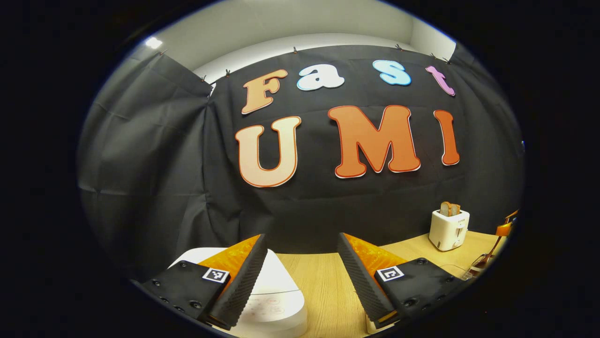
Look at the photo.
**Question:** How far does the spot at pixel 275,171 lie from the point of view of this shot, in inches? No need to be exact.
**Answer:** 24

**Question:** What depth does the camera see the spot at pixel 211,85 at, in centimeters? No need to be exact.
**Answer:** 101

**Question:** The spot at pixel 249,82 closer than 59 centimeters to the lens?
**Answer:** no

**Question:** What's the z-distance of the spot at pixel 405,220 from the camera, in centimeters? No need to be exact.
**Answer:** 53

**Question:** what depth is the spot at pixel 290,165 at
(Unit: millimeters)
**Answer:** 590

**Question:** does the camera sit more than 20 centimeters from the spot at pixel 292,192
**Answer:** yes

